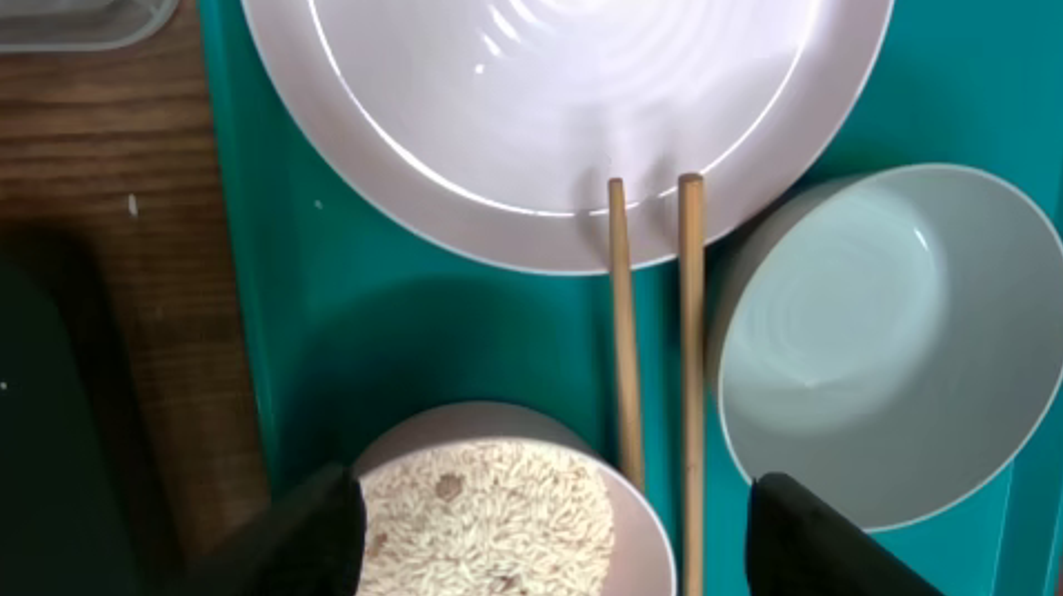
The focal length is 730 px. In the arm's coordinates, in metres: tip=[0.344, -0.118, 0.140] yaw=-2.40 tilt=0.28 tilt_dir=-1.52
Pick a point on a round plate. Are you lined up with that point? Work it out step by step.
Round plate: pixel (559, 18)
Where the gripper would land: (478, 264)
Gap right in the image ≈ 0.027 m
Gap up in the image ≈ 0.071 m
Image right, in the arm's axes = (cos(yaw), sin(yaw)) = (cos(-2.40), sin(-2.40)) = (-0.737, -0.675)
Image up, in the arm's axes = (-sin(yaw), cos(yaw)) = (0.675, -0.737)
Move = gap right × image right + gap up × image up = 0.027 × (-0.737, -0.675) + 0.071 × (0.675, -0.737) = (0.028, -0.071) m
Target = tip + move = (0.344, -0.118) + (0.028, -0.071) = (0.372, -0.189) m
Length of the move = √(0.028² + (-0.071)²) = 0.076 m
Lined up (within 0.02 m)? 0.076 ≥ 0.02, so no
